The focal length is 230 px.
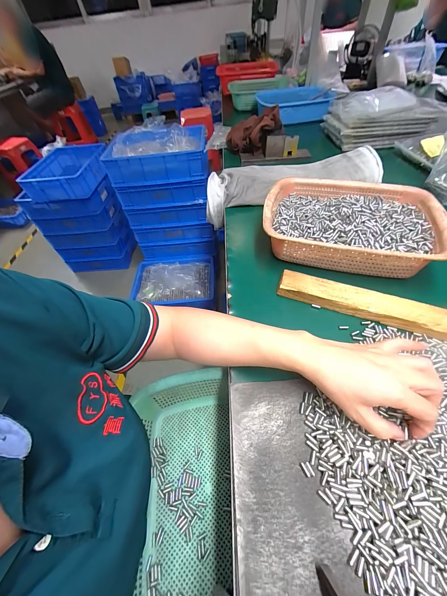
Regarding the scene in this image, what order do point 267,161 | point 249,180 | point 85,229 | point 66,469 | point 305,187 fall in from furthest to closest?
1. point 85,229
2. point 267,161
3. point 249,180
4. point 305,187
5. point 66,469

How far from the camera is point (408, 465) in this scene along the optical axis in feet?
0.729

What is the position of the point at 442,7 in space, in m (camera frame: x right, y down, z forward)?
(1.158, -1.532, 1.241)

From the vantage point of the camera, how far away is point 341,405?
232mm

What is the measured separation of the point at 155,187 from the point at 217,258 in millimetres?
443

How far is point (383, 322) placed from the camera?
1.110 ft

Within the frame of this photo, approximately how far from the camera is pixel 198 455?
0.378 meters

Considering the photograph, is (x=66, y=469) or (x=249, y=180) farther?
(x=249, y=180)

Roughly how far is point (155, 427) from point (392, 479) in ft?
1.099

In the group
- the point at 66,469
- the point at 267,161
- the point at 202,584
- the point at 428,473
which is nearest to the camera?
the point at 66,469

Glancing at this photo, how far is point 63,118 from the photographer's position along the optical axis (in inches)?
79.00

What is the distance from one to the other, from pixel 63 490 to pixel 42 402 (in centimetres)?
6.9

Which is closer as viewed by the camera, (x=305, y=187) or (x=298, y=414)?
(x=298, y=414)

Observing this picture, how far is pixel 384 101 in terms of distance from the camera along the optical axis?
2.047ft

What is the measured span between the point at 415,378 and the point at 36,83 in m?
2.816

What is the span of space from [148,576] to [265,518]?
0.209 metres

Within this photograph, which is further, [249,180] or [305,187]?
[249,180]

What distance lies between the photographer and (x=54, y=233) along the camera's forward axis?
3.954 feet

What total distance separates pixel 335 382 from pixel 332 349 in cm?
3.3

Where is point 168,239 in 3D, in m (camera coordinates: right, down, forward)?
(-0.266, -0.282, 1.139)

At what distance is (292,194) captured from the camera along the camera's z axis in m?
0.493

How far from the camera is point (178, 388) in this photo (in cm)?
39.2

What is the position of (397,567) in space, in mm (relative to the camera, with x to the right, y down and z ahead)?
(144, 223, 195)
